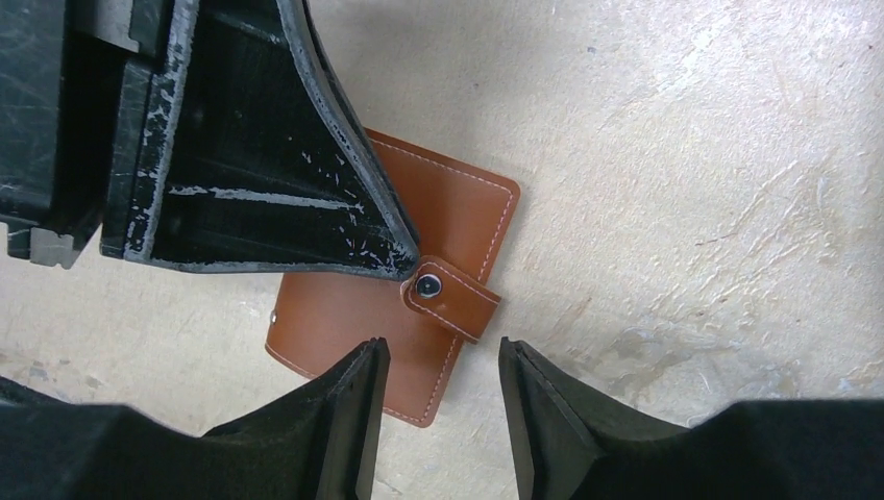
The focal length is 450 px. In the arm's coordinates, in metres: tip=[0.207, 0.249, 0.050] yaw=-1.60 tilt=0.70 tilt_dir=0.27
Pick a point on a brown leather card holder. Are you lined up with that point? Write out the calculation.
Brown leather card holder: at (427, 313)
Going straight down, the gripper lands at: (459, 318)
Gap right in the image ≈ -0.012 m
Gap up in the image ≈ 0.002 m
Image right, in the arm's axes = (cos(yaw), sin(yaw)) = (cos(-1.60), sin(-1.60)) = (-0.029, -1.000)
Image up, in the arm's axes = (-sin(yaw), cos(yaw)) = (1.000, -0.029)
Move = gap right * image right + gap up * image up = -0.012 * (-0.029, -1.000) + 0.002 * (1.000, -0.029) = (0.002, 0.012) m
Goal = tip + move = (0.207, 0.249) + (0.002, 0.012) = (0.209, 0.261) m
Distance to move = sqrt(0.002^2 + 0.012^2) = 0.012 m
Lined up (within 0.02 m)? 0.012 < 0.02, so yes
